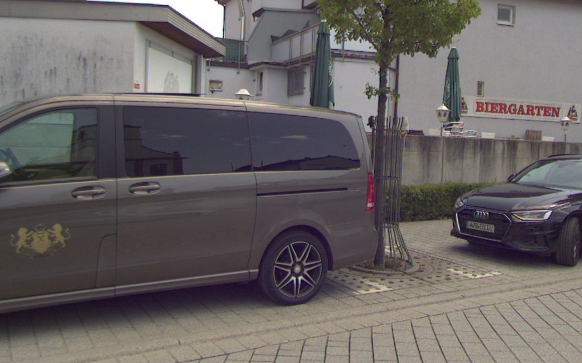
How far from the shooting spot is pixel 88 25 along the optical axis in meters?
8.84

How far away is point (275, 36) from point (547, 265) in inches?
722

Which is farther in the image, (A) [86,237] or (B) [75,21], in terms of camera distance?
(B) [75,21]

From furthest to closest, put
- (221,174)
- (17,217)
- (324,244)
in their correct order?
(324,244) > (221,174) > (17,217)

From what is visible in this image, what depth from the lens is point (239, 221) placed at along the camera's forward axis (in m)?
5.14

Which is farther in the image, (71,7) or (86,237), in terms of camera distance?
(71,7)

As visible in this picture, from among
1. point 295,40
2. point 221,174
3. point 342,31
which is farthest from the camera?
point 295,40

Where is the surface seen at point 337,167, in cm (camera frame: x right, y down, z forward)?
(46, -13, 550)

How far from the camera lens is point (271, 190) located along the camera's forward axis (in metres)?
5.31

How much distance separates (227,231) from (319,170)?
42.1 inches

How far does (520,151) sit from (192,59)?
8.54m

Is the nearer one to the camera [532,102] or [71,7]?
[71,7]

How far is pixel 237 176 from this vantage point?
16.7ft

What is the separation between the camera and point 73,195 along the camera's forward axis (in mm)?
4480

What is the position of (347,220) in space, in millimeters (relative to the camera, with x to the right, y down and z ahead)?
(568, 373, 5663)

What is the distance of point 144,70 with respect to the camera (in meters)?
9.84

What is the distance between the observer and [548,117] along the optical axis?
878 inches

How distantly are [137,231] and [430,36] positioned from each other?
397cm

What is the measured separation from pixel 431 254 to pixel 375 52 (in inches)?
108

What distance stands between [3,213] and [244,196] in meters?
1.88

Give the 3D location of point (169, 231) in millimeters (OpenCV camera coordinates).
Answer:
(-1012, 402, 4829)

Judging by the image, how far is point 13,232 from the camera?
4.30 m

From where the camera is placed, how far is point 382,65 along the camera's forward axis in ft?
22.3
